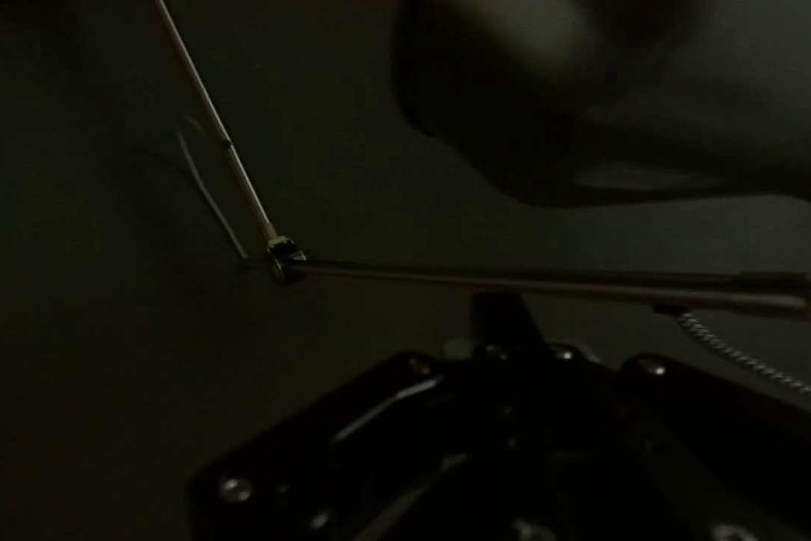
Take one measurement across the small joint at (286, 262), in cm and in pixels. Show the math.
Physical size ≈ 5.8 cm
Edges: (278, 236), (293, 282)
Apparent size = √((293 − 278)² + (282 − 236)²) = 48 px
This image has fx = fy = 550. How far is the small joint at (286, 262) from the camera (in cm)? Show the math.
Depth = focal length × physical size ÷ apparent size = 550 × 5.8 ÷ 48 = 66.5 cm
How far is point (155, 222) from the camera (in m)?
0.814
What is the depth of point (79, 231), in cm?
79.9
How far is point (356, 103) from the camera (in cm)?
87.5
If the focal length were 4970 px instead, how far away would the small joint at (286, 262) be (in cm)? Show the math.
Depth = focal length × physical size ÷ apparent size = 4970 × 5.8 ÷ 48 = 600.5 cm
